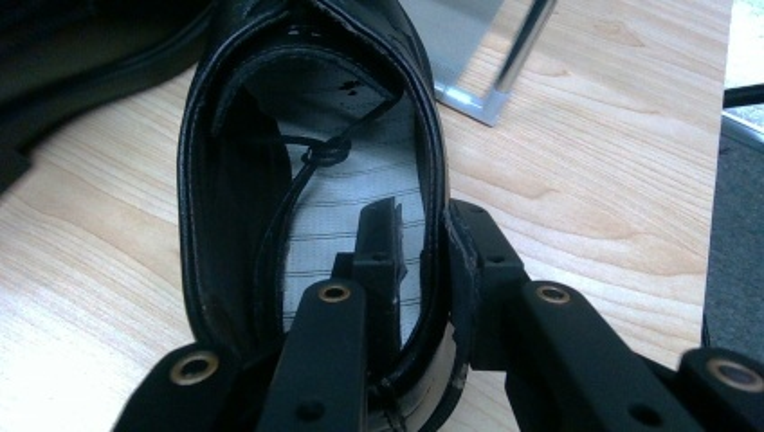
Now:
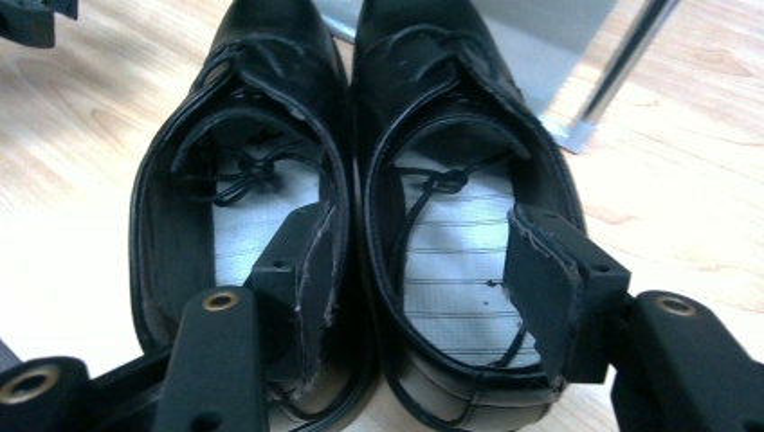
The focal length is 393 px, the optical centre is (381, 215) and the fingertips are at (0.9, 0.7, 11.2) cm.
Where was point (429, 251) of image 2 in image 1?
[317, 237]
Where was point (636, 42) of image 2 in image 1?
[538, 10]
